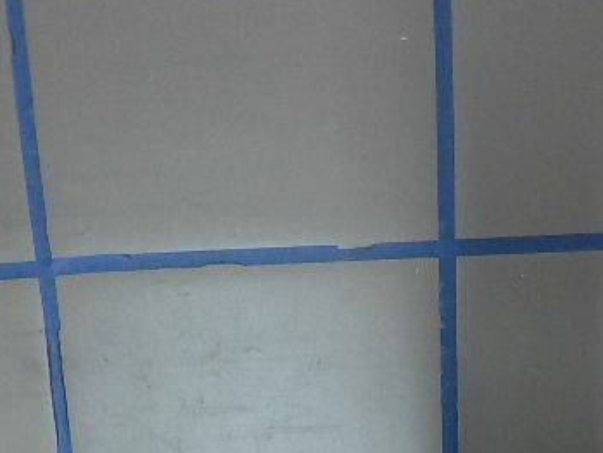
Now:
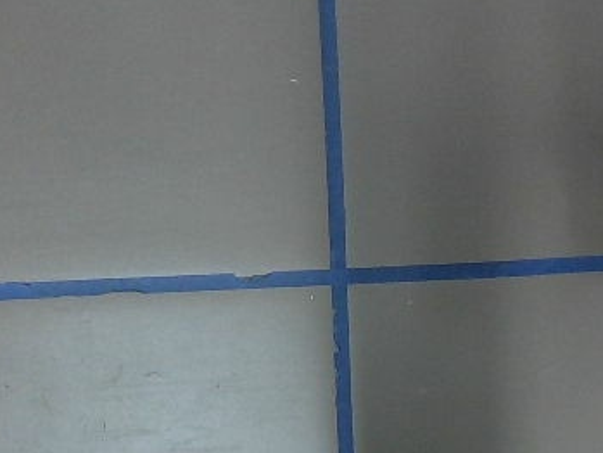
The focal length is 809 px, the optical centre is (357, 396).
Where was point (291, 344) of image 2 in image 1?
[394, 320]
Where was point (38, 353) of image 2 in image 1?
[137, 326]
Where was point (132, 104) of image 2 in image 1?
[234, 67]
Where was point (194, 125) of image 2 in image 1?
[298, 88]
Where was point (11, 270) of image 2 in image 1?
[111, 241]
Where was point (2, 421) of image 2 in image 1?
[101, 394]
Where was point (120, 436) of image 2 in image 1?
[217, 412]
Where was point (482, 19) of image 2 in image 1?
out of view
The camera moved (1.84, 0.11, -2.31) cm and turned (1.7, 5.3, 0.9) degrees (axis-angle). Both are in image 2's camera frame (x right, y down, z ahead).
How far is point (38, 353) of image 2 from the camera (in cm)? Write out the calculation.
Same point in image 1: (137, 326)
Lens distortion: small
Without the rotation = (137, 326) rotated by (-1.7, -5.3, -0.9) degrees = (54, 353)
Shift in x = 54 - 38 = 16 px
Pixels from centre = 54 - 357 = -303 px
Depth = (focal length * move right - pixels from centre * move ahead) / shift = (809 * 1.84 - (-303) * (-2.31)) / 16 = (1488.56 - 699.93) / 16 = 788.63 / 16 = 49.3 cm
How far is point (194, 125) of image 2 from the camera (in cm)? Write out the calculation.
Same point in image 1: (298, 88)
Lens distortion: small
Without the rotation = (298, 88) rotated by (-1.7, -5.3, -0.9) degrees = (218, 113)
Shift in x = 218 - 194 = 24 px
Pixels from centre = 218 - 357 = -139 px
Depth = (focal length * move right - pixels from centre * move ahead) / shift = (809 * 1.84 - (-139) * (-2.31)) / 24 = (1488.56 - 321.09) / 24 = 1167.47 / 24 = 48.6 cm
